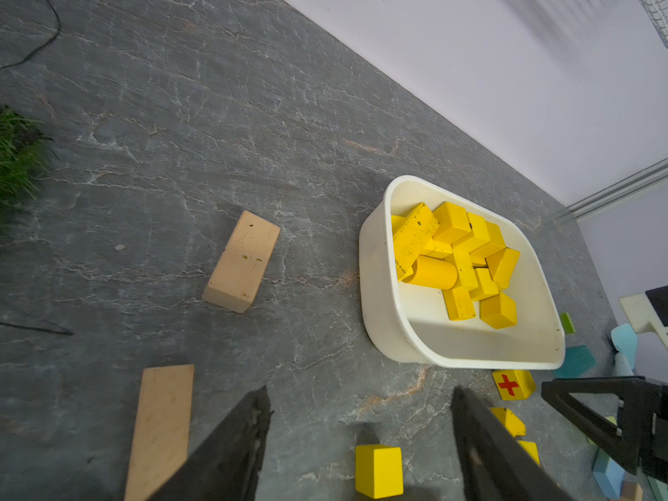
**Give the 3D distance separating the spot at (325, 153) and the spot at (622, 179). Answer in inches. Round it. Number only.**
32

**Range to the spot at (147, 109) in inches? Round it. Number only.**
9

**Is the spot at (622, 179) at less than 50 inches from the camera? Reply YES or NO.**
YES.

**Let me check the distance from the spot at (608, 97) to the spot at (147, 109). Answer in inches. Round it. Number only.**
30

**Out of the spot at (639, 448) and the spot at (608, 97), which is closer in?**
spot at (639, 448)

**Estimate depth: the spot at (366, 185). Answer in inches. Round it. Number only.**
13

